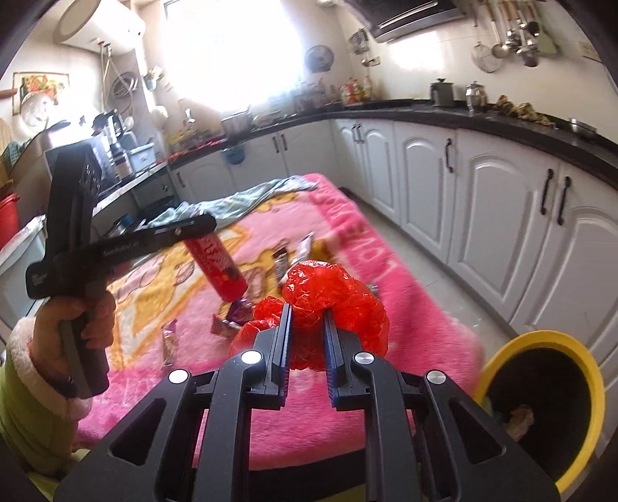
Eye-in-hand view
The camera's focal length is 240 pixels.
- depth to the tiled floor strip at [417, 251] (mm): 1188
- depth reading for the crumpled red plastic bag at [336, 305] (mm): 116
- distance camera to the tube at [216, 267] (mm): 212
- nearest pick (pixel [152, 275], pixel [482, 180]): pixel [152, 275]
- measured depth of pixel [157, 130] (mm): 1484
- pixel [478, 245] distance from lens (mm): 697
